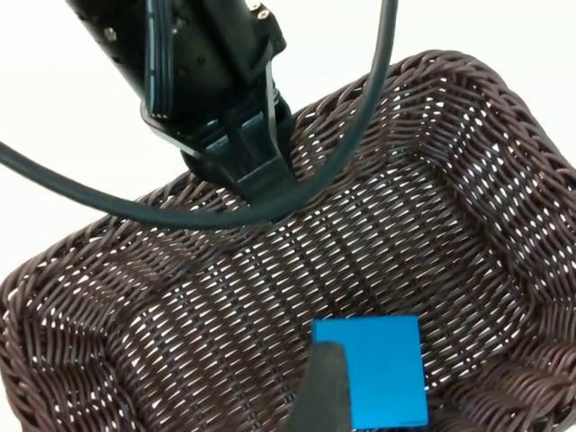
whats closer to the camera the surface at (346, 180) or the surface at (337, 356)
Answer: The surface at (337, 356)
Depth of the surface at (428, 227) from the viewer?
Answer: Around 16.7 inches
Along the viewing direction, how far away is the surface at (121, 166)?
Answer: Around 20.2 inches
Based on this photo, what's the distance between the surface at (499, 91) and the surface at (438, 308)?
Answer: Around 6.0 inches
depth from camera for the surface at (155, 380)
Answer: Around 14.9 inches
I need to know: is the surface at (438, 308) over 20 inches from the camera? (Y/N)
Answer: N
